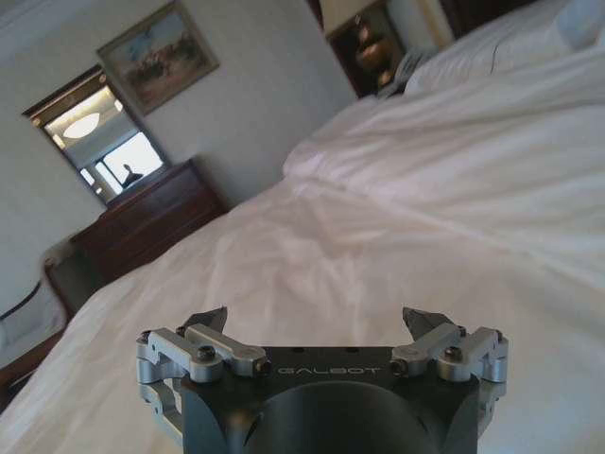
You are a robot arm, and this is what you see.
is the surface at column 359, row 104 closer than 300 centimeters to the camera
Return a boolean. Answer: true
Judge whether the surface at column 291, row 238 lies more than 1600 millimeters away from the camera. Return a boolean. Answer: false
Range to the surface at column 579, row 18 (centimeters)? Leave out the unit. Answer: 91.0
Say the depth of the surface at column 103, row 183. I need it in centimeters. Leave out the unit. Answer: 319.3
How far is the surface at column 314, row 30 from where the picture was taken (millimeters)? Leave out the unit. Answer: 3243
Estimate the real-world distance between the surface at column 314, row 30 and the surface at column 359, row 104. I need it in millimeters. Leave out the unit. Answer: 2151
